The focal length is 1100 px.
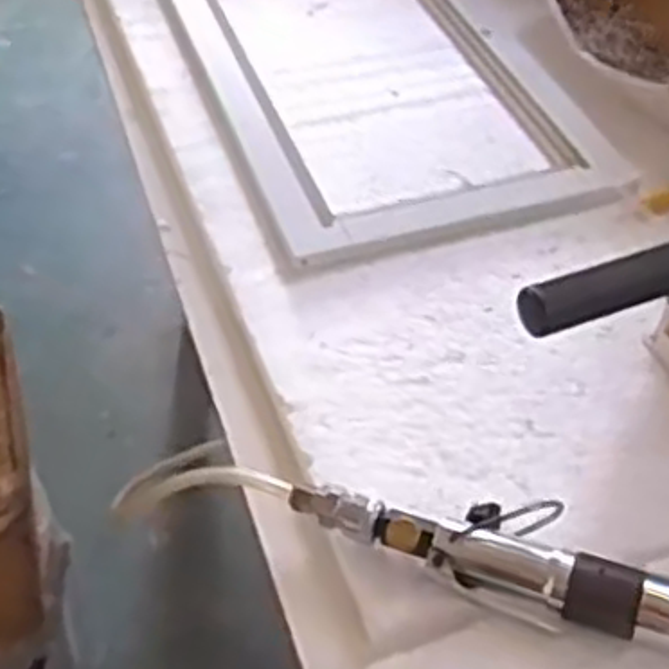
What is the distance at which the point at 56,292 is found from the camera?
6.354 ft

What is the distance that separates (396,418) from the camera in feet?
2.103

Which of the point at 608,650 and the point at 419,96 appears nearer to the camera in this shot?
the point at 608,650

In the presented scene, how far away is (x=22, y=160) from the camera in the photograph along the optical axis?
7.488ft

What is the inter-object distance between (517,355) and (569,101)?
0.263m

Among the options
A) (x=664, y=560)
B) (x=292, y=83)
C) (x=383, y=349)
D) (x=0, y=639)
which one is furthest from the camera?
(x=0, y=639)

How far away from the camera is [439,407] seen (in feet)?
2.123

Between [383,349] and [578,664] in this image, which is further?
[383,349]

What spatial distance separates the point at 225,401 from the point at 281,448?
0.053 metres

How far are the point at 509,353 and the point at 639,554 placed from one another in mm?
152

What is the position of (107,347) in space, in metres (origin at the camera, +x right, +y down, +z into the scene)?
(-0.365, 0.020, 1.772)

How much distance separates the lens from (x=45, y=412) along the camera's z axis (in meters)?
1.696

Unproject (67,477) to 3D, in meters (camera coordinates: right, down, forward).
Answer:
(-0.411, 0.218, 1.719)

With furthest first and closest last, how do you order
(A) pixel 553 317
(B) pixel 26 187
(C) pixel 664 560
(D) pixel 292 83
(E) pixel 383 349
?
(B) pixel 26 187
(D) pixel 292 83
(E) pixel 383 349
(C) pixel 664 560
(A) pixel 553 317

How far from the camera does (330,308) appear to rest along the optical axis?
70.7 cm

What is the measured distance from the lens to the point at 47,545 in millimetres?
1121

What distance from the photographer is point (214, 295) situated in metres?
0.728

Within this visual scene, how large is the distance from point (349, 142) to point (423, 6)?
231mm

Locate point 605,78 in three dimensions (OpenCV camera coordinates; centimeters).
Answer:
(21.2, -20.0, 84.6)

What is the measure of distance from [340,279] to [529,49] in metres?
0.309

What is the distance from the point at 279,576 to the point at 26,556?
0.427m

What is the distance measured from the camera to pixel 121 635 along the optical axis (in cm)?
143.9

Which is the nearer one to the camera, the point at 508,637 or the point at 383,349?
the point at 508,637
